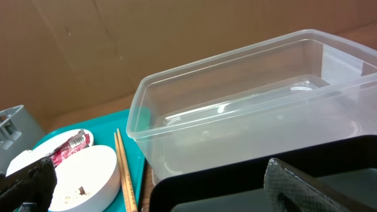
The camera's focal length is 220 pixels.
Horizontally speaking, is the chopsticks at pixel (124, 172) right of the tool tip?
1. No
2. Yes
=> 1. No
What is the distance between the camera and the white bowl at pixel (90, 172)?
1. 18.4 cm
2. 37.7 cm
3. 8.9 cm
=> 2. 37.7 cm
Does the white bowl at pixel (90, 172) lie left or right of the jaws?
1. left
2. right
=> 1. left
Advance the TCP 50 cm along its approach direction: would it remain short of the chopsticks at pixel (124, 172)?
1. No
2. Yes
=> 1. No
